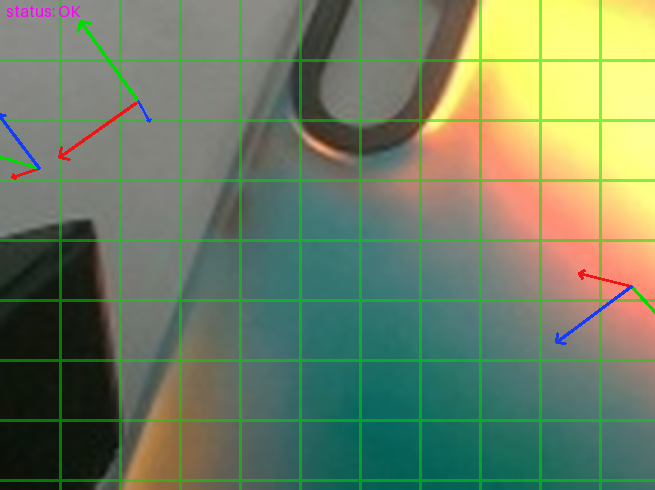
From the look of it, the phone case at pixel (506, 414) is 5.0in from the camera.
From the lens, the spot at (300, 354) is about 5.3in away.
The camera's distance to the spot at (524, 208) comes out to 5.1in.
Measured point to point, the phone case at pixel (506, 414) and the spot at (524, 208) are 1.1in apart.
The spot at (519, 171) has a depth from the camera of 5.1in.
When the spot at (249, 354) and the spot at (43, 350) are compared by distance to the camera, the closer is the spot at (43, 350).
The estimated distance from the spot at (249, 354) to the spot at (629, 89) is 2.4in.
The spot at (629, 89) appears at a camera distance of 5.0in.
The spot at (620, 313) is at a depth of 4.9in.
